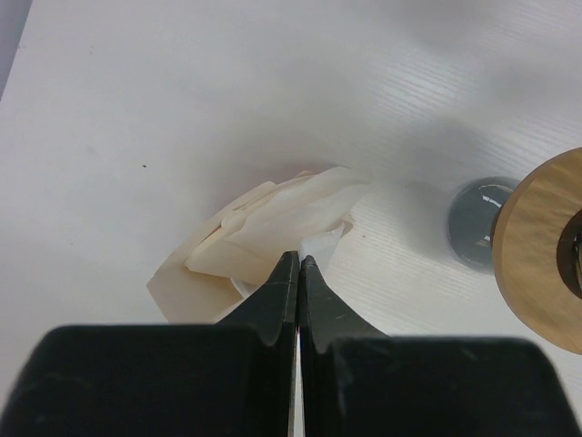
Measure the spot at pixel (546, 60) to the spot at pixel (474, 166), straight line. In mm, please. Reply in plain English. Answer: The spot at pixel (474, 166) lies at a distance from the spot at pixel (546, 60) of about 111 millimeters.
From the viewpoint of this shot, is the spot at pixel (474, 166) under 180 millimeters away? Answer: nope
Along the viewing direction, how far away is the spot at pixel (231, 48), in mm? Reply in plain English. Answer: The spot at pixel (231, 48) sits 334 millimeters from the camera.
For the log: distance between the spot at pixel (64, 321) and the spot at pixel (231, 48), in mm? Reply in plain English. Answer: The distance from the spot at pixel (64, 321) to the spot at pixel (231, 48) is 327 millimeters.
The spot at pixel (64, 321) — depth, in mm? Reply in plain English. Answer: Judging by eye, the spot at pixel (64, 321) is 370 millimeters from the camera.
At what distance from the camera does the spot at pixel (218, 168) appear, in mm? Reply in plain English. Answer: From the viewpoint of this photo, the spot at pixel (218, 168) is 345 millimeters away.
